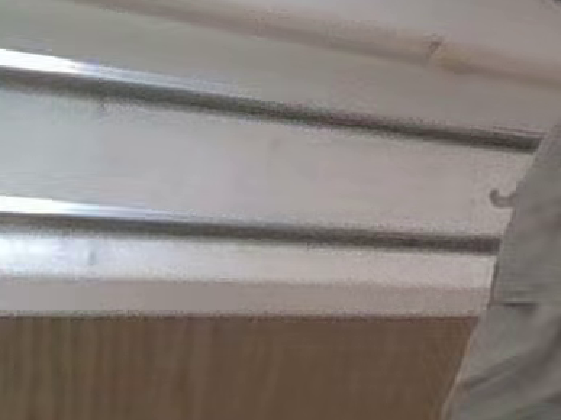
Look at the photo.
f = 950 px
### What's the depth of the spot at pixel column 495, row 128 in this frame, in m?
0.346 metres

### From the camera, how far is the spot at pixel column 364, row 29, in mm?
315 millimetres

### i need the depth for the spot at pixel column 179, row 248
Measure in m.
0.320 metres

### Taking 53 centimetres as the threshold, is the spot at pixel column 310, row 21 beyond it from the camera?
No

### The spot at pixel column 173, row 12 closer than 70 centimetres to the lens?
Yes

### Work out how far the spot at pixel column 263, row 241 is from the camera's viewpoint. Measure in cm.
33.0 centimetres

